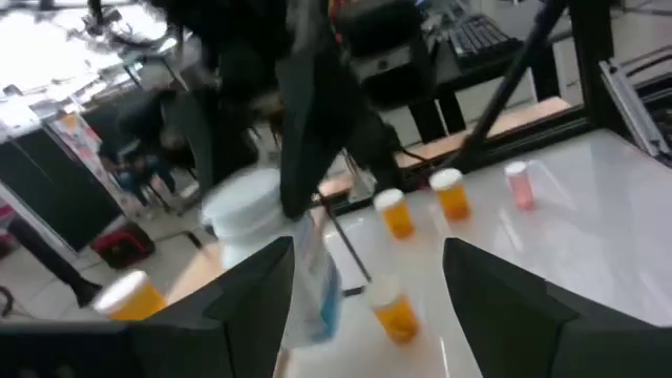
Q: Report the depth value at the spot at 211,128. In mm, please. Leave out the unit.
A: 194
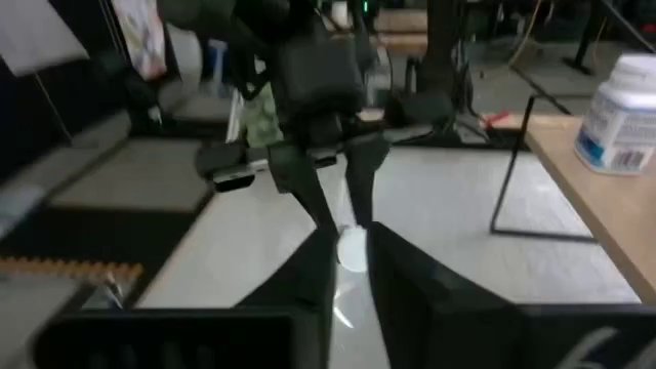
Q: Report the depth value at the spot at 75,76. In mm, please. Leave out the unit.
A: 2321
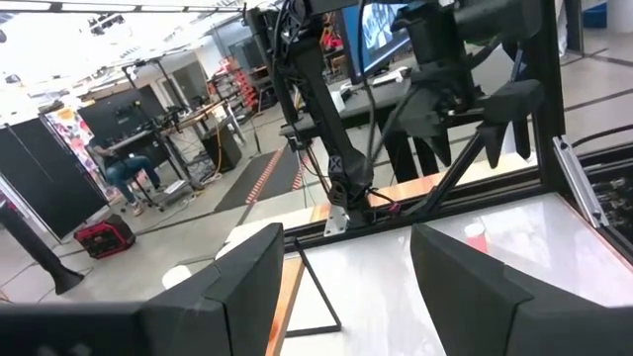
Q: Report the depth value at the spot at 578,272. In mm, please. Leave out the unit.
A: 426
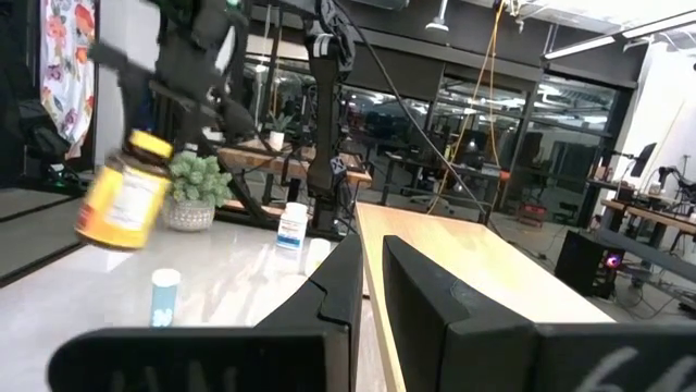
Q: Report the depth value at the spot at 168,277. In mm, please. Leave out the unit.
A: 386
